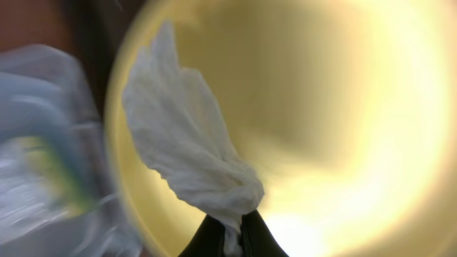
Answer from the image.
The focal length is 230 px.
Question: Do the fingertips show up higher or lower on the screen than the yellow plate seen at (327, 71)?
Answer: lower

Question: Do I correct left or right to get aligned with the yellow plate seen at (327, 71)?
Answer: right

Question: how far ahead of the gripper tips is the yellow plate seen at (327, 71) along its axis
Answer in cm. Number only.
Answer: 5.4

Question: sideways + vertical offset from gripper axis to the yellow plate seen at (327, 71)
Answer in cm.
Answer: 5.2 right, 4.5 up

